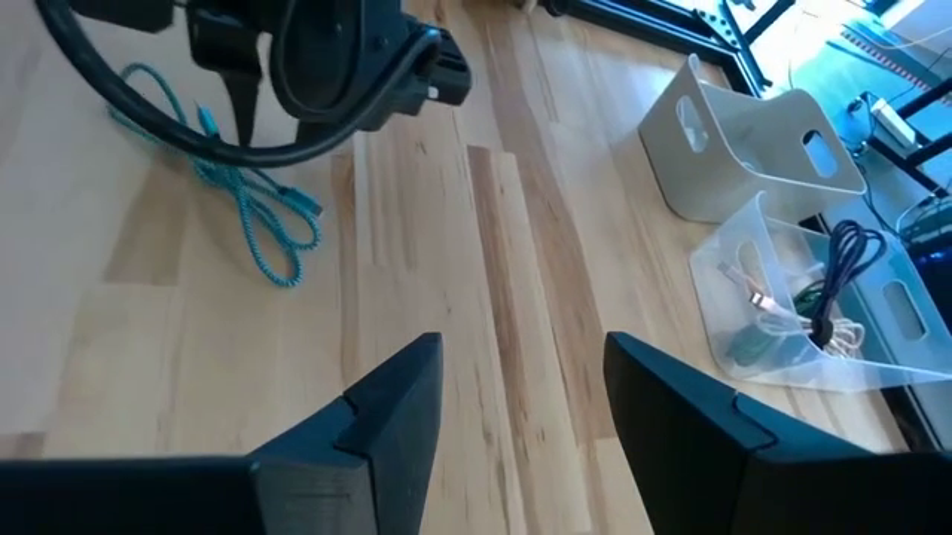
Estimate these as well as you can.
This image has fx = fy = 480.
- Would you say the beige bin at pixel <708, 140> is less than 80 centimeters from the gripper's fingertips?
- Yes.
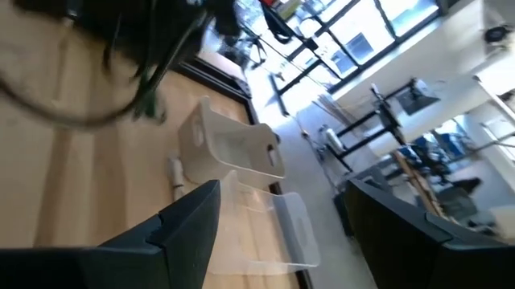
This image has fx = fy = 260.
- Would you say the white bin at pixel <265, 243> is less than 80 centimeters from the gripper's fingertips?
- Yes.
